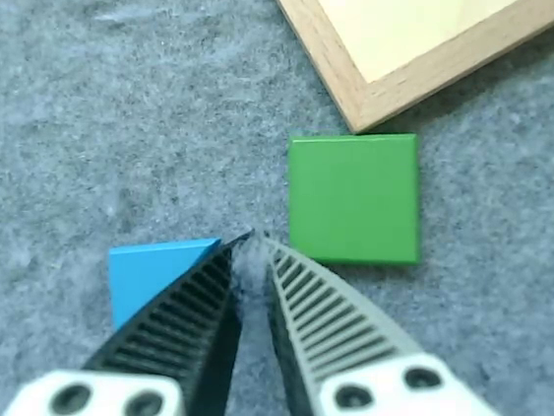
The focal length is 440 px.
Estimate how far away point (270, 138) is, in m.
0.134
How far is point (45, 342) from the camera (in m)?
0.144
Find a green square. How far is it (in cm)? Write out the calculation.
Position in the image: (353, 199)
Edge pixels: (288, 200), (417, 198)
Span in pixels = √((417 - 288)² + (200 - 198)²) = 129 px
Physical span ≈ 3.4 cm
Distance from the camera = focal length × physical span / span in pixels = 440 × 3.4 / 129 = 11.6 cm
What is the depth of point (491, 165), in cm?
12.4
